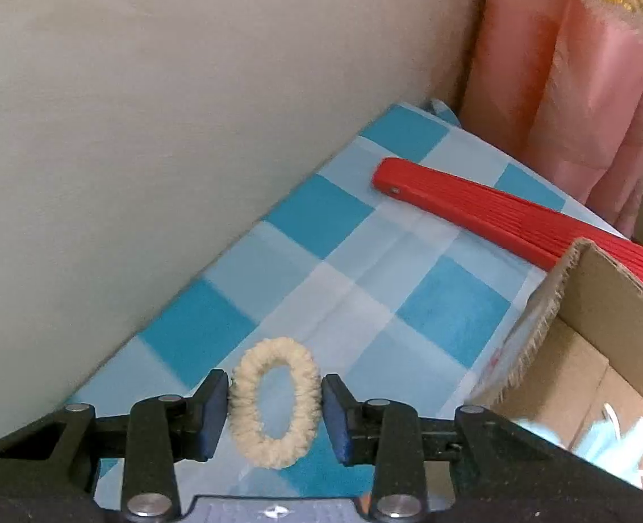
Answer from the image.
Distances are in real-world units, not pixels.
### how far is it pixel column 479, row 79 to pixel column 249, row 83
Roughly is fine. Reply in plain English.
Roughly 33 centimeters.

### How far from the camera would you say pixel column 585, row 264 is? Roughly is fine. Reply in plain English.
19 centimeters from the camera.

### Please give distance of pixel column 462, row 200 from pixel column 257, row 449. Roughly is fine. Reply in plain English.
Close to 22 centimeters.

